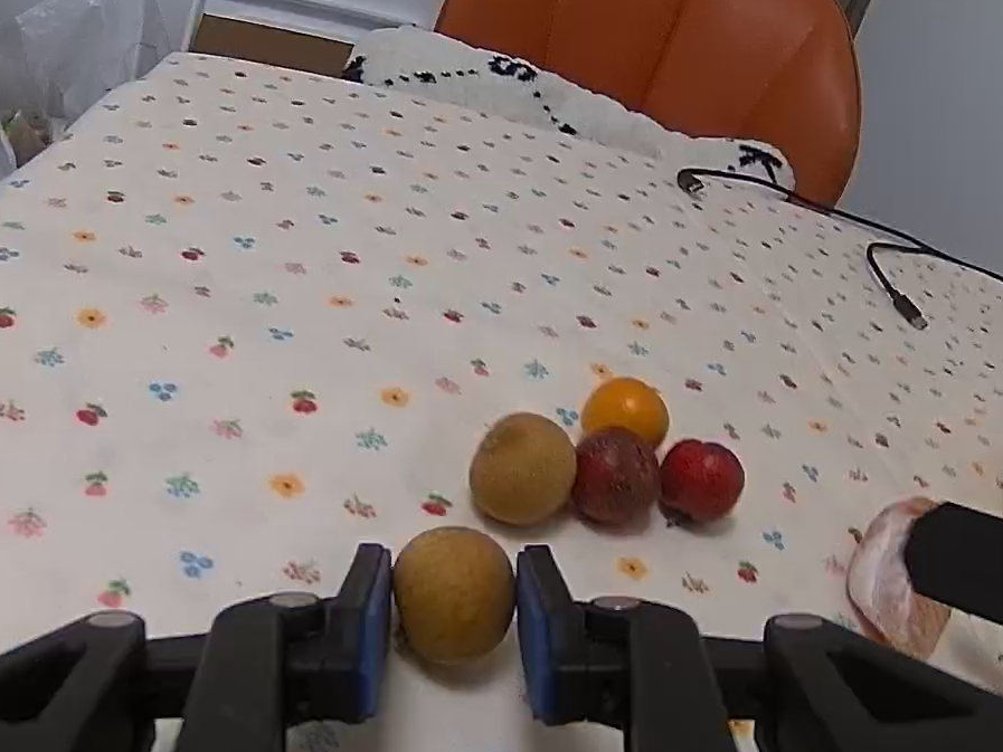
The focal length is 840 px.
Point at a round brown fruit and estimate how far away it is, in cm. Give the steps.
Position in the image: (454, 595)
Edges: (453, 526), (453, 667)
Apparent span = 667 - 526 = 141 px
Actual span ≈ 2.7 cm
Depth = focal length · actual span / apparent span = 840 · 2.7 / 141 = 16.1 cm
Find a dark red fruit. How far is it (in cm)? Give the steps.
Position in the image: (616, 477)
Edges: (611, 528), (621, 429)
Apparent span = √((621 - 611)² + (528 - 429)²) = 100 px
Actual span ≈ 2.6 cm
Depth = focal length · actual span / apparent span = 840 · 2.6 / 100 = 21.8 cm
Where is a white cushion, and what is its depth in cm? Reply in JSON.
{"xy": [556, 97], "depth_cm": 81.7}
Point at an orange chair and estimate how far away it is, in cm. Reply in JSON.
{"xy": [656, 36], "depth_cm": 89.0}
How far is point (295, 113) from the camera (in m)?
0.397
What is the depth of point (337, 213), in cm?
31.9
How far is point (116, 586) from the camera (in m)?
0.157
